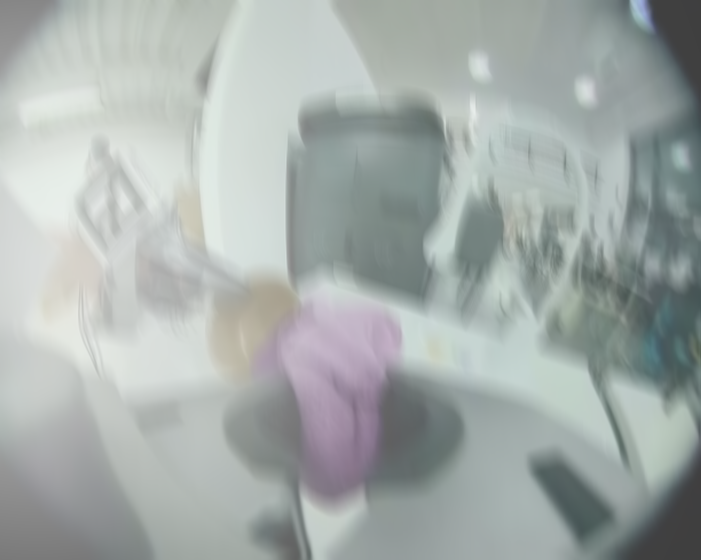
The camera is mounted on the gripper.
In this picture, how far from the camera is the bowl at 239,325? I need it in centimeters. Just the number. 18.0
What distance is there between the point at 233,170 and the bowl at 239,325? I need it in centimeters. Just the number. 44.3
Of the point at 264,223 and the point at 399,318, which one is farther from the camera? point at 264,223
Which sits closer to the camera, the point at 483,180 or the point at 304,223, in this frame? point at 304,223
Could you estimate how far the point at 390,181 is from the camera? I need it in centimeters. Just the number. 46.1
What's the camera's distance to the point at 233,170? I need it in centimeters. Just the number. 36.6
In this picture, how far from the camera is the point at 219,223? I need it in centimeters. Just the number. 39.4
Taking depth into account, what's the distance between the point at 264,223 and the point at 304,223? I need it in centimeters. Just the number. 14.8
